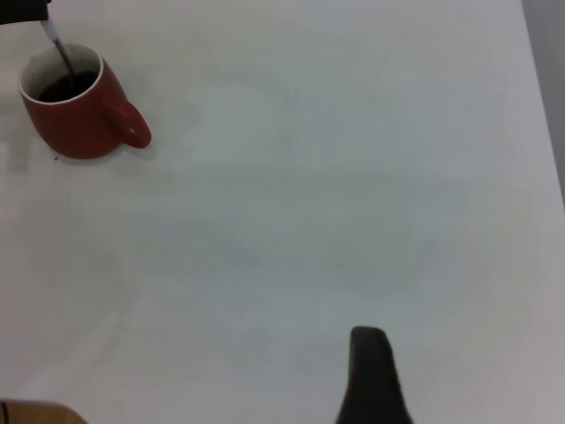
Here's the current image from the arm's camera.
Operator: To centre the spoon located at (60,53) in a zoomed-in view, which direction should the image itself be dragged, left or right?
Robot: Right
Operator: Which side of the photo is the cup located at (75,110) on, left or right?
Robot: Left
Operator: Which vertical line of a 3x3 composition grid lies closer to the cup located at (75,110): left or right?
Robot: Left
Operator: Moving the spoon located at (60,53) away from the photo's centre by pushing: which side is the pusher on, right or left?
Robot: Right
